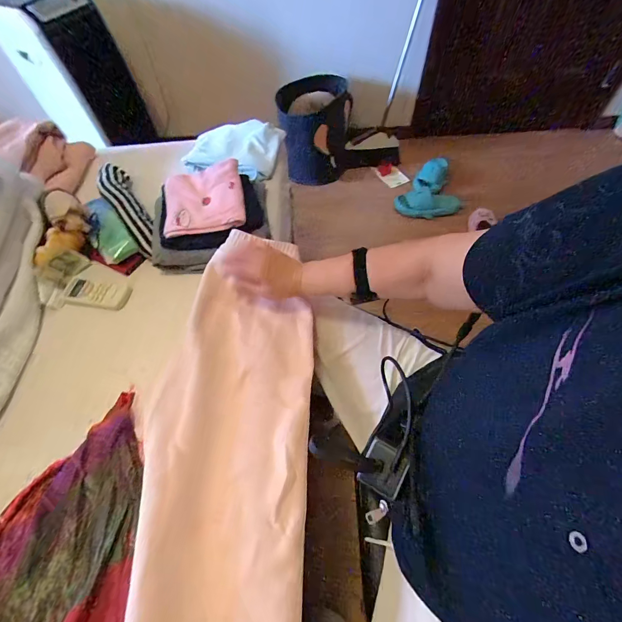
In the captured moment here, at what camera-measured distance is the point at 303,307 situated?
574 mm

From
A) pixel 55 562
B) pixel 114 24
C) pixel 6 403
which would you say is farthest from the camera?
pixel 114 24

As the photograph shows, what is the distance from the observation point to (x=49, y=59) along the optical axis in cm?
118.8

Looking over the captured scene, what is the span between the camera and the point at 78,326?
652 mm

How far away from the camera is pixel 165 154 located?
95.6 centimetres

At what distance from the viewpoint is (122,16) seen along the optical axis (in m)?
1.250

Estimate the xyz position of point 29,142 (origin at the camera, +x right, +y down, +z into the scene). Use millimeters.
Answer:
(-670, -401, 790)

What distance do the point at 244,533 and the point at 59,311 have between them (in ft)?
1.725

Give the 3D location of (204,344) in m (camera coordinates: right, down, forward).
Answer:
(-0.181, 0.057, 0.564)

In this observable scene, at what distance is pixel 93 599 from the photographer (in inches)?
16.04

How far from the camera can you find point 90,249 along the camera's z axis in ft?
2.243

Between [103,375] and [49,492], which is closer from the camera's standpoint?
[49,492]

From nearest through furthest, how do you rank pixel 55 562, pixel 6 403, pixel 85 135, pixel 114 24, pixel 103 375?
pixel 55 562 < pixel 6 403 < pixel 103 375 < pixel 114 24 < pixel 85 135

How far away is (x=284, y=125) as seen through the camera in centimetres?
155.5

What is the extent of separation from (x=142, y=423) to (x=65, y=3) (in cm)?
154.7

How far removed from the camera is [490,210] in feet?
4.704

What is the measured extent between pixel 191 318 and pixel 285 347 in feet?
0.568

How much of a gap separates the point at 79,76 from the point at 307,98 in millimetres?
975

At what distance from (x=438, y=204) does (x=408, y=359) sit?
129.5cm

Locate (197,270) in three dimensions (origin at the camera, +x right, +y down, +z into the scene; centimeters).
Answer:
(-22.8, -8.1, 66.4)

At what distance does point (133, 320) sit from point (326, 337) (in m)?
0.418

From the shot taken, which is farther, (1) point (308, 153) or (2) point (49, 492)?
(1) point (308, 153)
